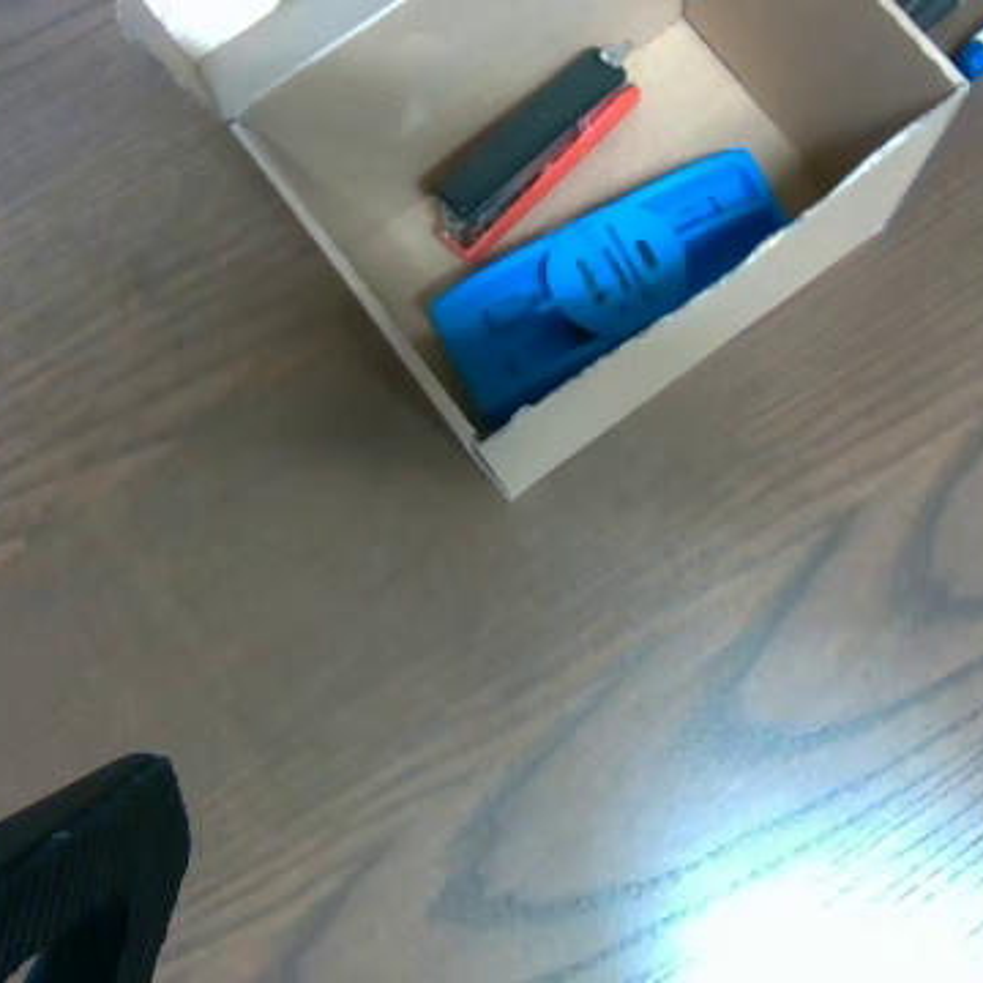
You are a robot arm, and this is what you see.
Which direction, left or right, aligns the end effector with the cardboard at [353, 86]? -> Left.
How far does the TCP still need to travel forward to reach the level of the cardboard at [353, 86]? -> 26.1 centimetres.
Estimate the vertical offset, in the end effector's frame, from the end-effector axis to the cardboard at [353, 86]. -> 6.5 centimetres up.
